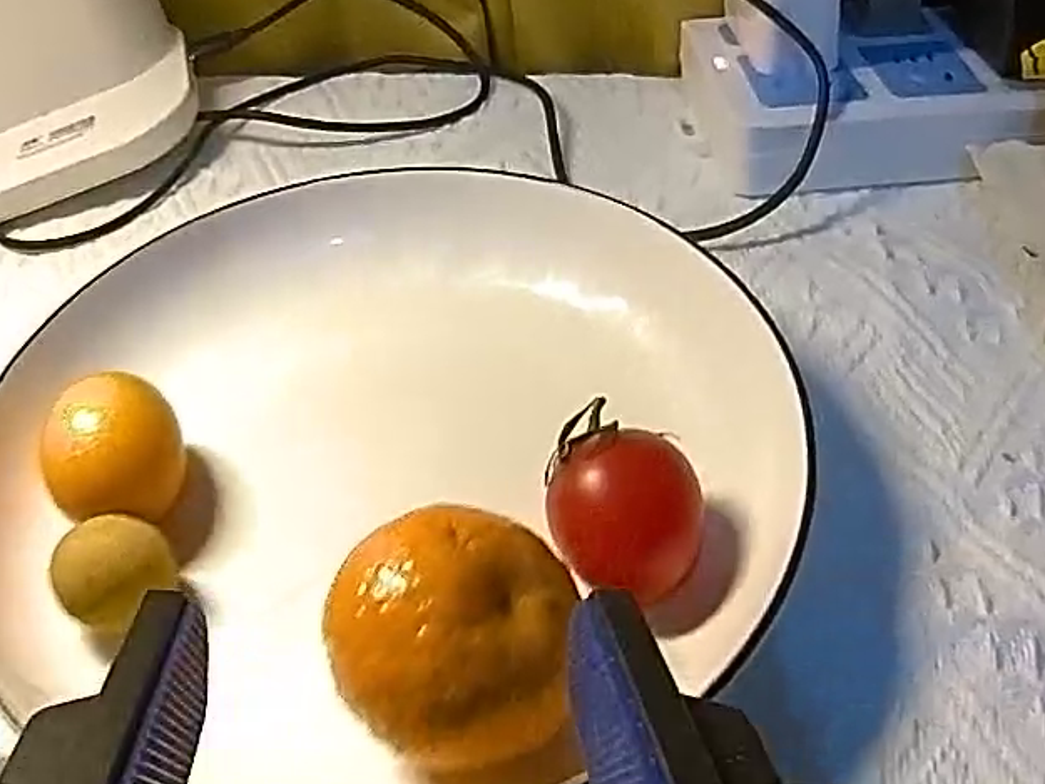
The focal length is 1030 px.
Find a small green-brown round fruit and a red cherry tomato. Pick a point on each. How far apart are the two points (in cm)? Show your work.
Small green-brown round fruit: pixel (109, 560), depth ~ 19.2 cm
Red cherry tomato: pixel (629, 515), depth ~ 18.0 cm
Difference in the image plane ~ 9.8 cm
Depth difference = 19.2 - 18.0 = 1.2 cm
Distance = sqrt(difference in the image plane**2 + depth difference**2) = sqrt(9.8**2 + 1.2**2) = 9.9 cm
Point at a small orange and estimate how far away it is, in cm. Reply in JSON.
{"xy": [109, 447], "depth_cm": 20.9}
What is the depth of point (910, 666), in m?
0.175
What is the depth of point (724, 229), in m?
0.275
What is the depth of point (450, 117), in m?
0.344
